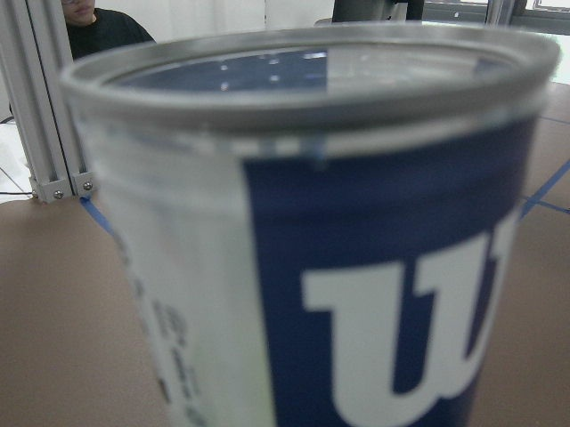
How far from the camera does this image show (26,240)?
0.402 meters

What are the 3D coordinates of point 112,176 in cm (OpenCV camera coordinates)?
(-6.4, -1.4, 15.3)

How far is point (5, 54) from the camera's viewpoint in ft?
1.256

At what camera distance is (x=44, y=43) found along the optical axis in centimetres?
39.8

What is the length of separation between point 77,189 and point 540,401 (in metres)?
0.473

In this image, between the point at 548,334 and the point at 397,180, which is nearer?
the point at 397,180

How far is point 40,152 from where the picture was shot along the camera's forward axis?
1.423 feet

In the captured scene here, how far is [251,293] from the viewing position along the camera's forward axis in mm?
176

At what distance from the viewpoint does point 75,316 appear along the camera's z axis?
1.045ft

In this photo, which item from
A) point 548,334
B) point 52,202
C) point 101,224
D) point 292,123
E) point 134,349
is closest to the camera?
point 292,123

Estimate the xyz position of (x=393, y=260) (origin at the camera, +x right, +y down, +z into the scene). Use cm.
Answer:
(3.8, 1.6, 14.7)

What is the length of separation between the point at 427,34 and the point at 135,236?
257 millimetres

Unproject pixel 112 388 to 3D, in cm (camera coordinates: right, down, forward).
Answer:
(-11.1, 11.1, 26.5)

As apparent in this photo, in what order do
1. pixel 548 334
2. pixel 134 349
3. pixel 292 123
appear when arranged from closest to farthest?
pixel 292 123 < pixel 134 349 < pixel 548 334

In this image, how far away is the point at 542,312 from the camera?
1.100 feet

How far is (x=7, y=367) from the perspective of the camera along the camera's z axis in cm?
27.6

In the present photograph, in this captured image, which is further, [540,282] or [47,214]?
[47,214]

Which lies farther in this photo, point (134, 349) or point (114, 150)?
point (134, 349)

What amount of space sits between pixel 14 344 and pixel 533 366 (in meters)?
0.367

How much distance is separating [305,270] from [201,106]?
6.2 cm

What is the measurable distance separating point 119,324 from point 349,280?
0.237 meters

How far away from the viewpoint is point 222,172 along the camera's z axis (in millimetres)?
126
